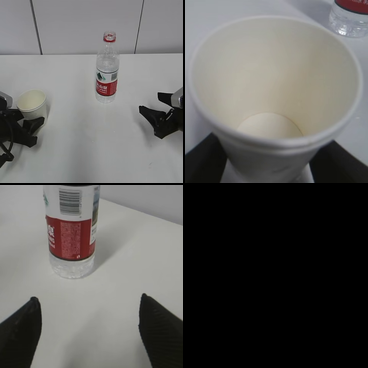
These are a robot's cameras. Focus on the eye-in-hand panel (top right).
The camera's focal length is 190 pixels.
Is the cup at pixel [274, 99] at less than 30 cm from the camera? -> Yes
Depth difference? the surface at [364, 115] vs. the surface at [228, 66]. (Unit: cm) Round it. Digits only. -> 7
What distance is there between the surface at [286, 51] and the cup at pixel [274, 99]? (Unit: cm) Round it. Digits only. -> 4
Is the gap between the camera and the surface at [286, 51] smaller than 8 cm? -> No
What's the depth to the surface at [297, 15]? (Unit: cm) Round it. Digits only. -> 28
Which sits further from the lens, the surface at [325, 132] or the surface at [295, 125]? -> surface at [295, 125]
